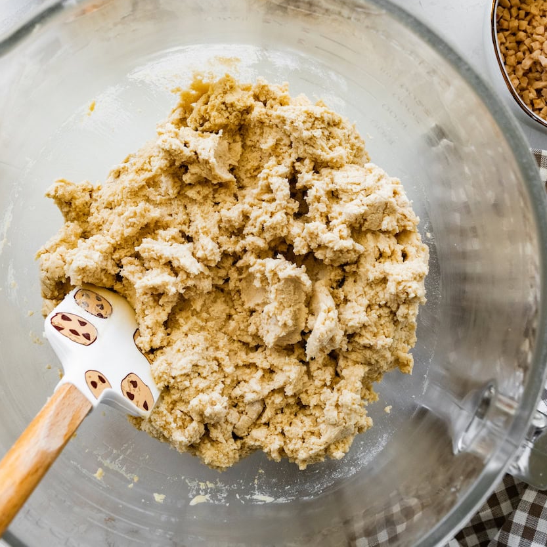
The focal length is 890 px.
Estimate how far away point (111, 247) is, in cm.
36.3
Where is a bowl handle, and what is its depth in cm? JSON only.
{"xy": [542, 452], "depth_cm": 32.2}
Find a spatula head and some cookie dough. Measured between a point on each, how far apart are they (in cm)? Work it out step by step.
Spatula head: pixel (102, 349), depth ~ 35.3 cm
Cookie dough: pixel (252, 271), depth ~ 36.2 cm
Difference across the image ~ 6.7 cm
Depth difference = 36.2 - 35.3 = 0.9 cm
Distance = sqrt(difference across the image**2 + depth difference**2) = sqrt(6.7**2 + 0.9**2) = 6.8 cm
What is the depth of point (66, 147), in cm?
40.5
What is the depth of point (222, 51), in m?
0.402
